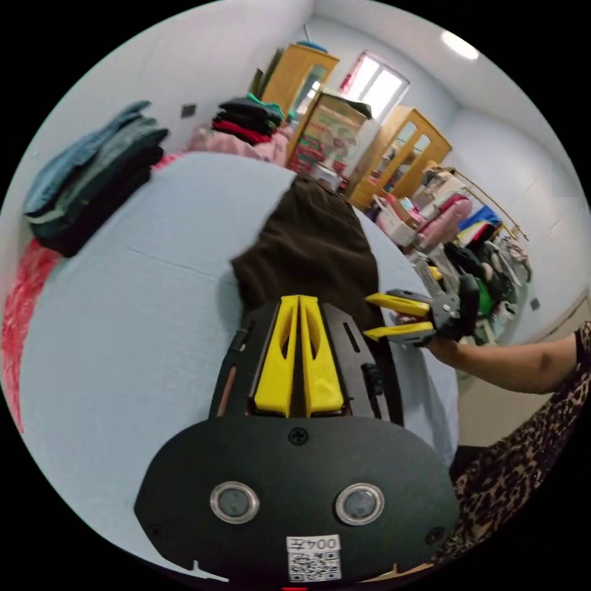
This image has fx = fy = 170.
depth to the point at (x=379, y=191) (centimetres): 234.1
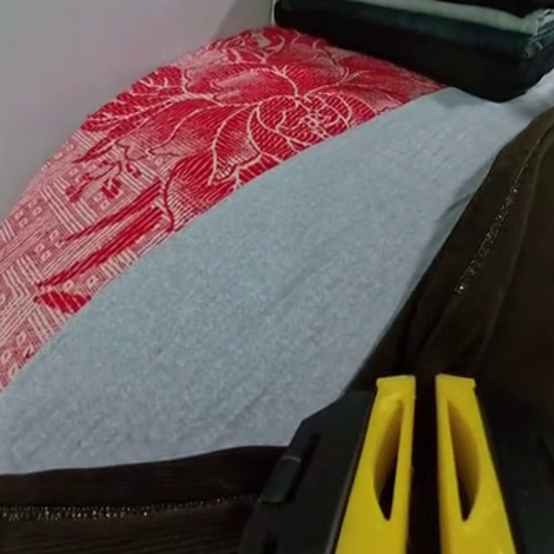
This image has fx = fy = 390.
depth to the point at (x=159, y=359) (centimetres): 19.3
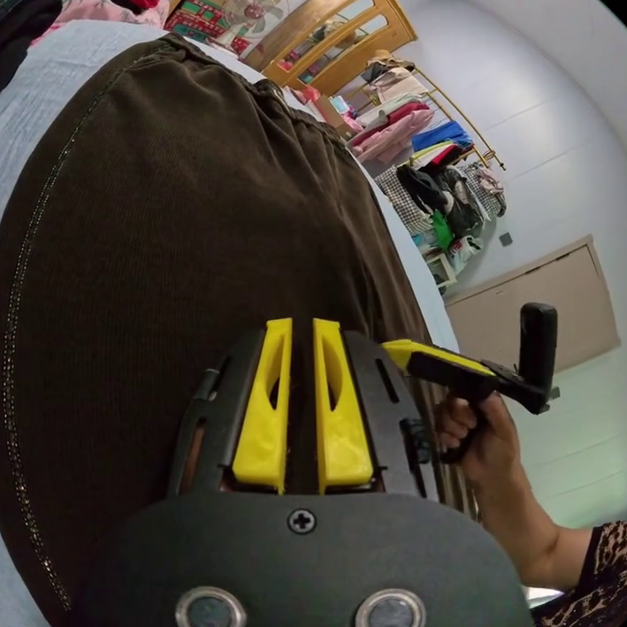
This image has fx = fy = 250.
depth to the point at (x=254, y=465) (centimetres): 6.0
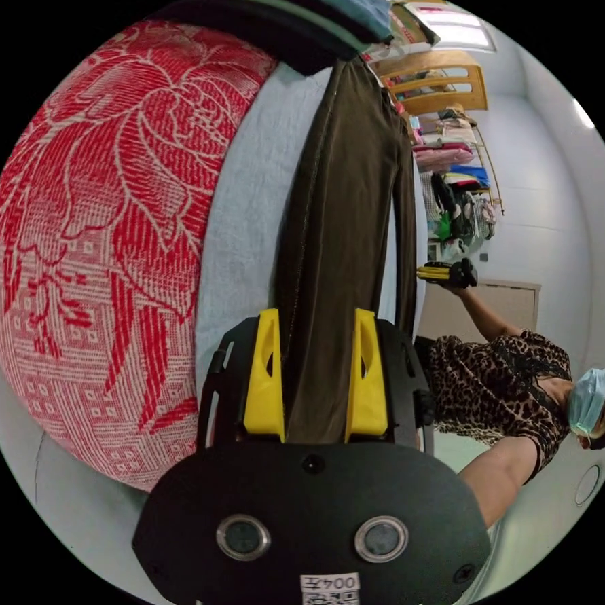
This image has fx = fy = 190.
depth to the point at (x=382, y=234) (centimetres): 34.8
